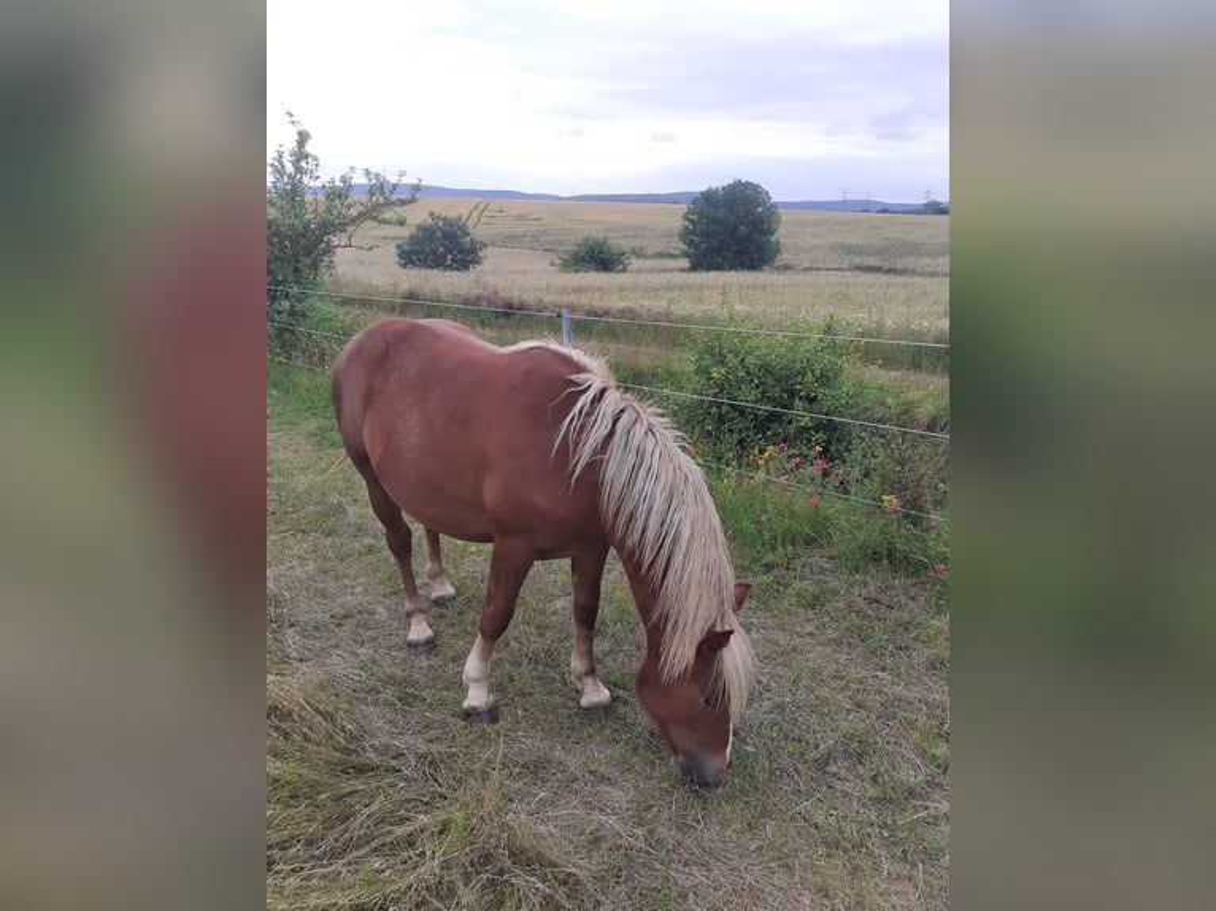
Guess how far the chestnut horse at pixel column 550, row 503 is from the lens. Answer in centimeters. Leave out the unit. 245
